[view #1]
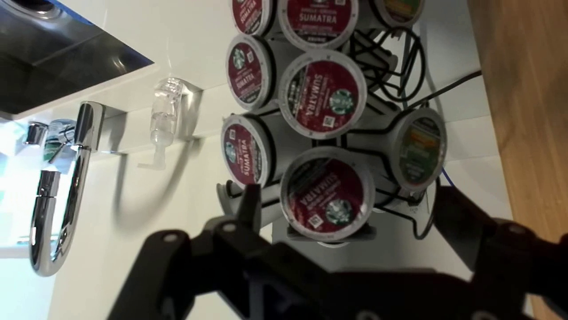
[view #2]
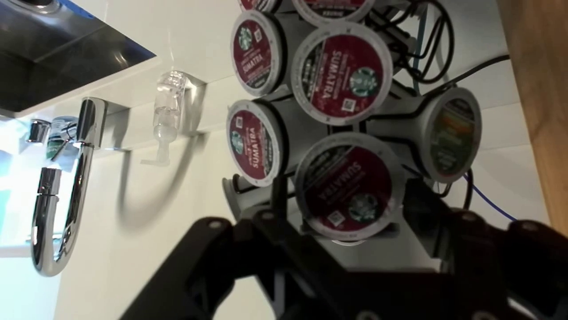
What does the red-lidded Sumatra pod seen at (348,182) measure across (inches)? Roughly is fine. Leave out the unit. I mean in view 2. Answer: 2
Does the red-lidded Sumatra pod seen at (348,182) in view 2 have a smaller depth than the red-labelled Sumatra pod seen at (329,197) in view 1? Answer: yes
